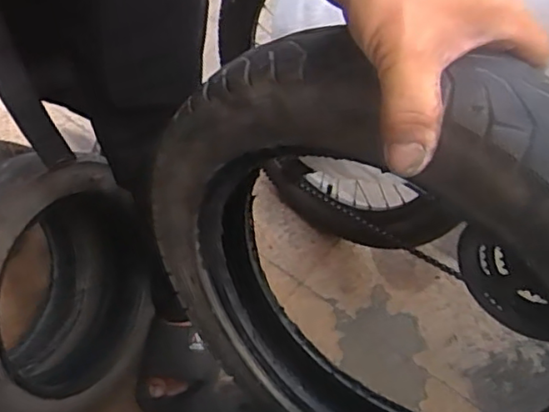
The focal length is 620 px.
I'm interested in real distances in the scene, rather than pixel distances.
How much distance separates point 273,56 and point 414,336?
778mm

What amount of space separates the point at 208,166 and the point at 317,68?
0.112 metres

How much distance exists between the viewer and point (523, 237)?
284 mm

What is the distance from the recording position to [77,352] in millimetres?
885

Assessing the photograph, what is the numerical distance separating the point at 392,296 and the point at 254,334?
1.921 feet

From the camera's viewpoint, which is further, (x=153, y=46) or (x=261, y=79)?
(x=153, y=46)

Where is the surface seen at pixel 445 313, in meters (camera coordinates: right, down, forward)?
(0.286, 0.181, 1.043)

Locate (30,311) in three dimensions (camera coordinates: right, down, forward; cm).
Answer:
(-40.5, 17.5, 100.5)

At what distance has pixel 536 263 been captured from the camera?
11.48 inches

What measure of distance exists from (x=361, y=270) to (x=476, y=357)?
9.00 inches

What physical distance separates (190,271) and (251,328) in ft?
0.228

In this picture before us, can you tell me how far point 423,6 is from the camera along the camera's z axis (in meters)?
0.258

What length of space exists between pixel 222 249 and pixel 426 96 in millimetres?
244

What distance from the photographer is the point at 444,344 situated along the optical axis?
997mm

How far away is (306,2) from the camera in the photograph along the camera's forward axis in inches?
19.85

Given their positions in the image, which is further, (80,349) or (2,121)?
(2,121)

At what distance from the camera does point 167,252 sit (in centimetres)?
48.1

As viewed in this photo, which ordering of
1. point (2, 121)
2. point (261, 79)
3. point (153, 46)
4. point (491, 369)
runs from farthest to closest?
1. point (2, 121)
2. point (491, 369)
3. point (153, 46)
4. point (261, 79)

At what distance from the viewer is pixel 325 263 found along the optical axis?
105.2cm

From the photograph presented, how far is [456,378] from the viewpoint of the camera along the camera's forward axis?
0.953 m

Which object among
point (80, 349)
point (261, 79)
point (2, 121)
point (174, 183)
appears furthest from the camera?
point (2, 121)

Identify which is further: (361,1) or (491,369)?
(491,369)

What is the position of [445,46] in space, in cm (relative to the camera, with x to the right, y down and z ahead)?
(7.2, -6.7, 26.7)
